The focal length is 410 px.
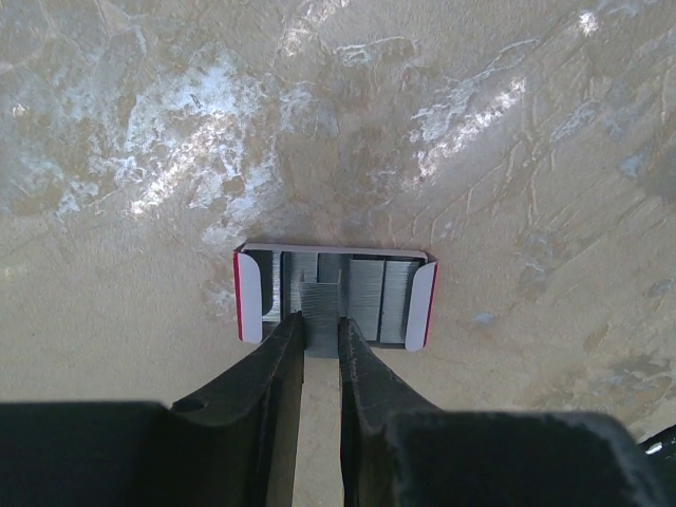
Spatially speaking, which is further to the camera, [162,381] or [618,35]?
[162,381]

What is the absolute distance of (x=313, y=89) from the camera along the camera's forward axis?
0.437 ft

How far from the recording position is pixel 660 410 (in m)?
0.18

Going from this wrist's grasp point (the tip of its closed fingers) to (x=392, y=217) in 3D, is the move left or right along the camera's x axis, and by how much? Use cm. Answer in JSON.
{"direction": "right", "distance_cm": 2.6}

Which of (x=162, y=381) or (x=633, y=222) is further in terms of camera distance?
(x=162, y=381)

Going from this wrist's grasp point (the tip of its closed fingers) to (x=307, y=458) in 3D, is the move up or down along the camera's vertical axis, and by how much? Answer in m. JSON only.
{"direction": "down", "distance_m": 0.074}

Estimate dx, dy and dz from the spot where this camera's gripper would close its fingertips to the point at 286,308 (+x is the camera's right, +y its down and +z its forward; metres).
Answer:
(-0.014, -0.004, 0.010)

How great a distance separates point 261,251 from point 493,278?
8.9 centimetres

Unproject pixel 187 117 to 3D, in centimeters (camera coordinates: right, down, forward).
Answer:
(-5.3, -4.7, 13.7)

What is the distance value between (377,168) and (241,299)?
6.9cm

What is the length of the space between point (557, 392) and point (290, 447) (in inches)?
5.32

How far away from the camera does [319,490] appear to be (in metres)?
0.21

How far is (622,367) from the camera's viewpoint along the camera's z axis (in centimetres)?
17.6

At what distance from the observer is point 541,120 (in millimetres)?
136

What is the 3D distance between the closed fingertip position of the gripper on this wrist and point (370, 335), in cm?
2.3

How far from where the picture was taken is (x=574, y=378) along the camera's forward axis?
0.18 metres

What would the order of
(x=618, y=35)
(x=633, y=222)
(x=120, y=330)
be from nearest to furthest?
(x=618, y=35)
(x=633, y=222)
(x=120, y=330)

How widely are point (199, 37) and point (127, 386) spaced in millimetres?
148

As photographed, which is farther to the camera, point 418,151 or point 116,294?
point 116,294

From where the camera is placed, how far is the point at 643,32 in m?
0.12

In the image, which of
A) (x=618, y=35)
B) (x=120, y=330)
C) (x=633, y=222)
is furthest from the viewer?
(x=120, y=330)

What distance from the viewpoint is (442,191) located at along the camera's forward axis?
0.480 feet

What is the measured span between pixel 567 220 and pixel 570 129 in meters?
0.03

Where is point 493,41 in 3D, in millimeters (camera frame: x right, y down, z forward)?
(46, -67, 127)

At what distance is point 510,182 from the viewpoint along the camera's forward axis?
14.4 cm

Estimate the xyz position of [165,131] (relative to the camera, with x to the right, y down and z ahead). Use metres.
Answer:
(-0.061, -0.043, 0.139)

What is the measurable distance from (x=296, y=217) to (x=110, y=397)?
0.12 metres
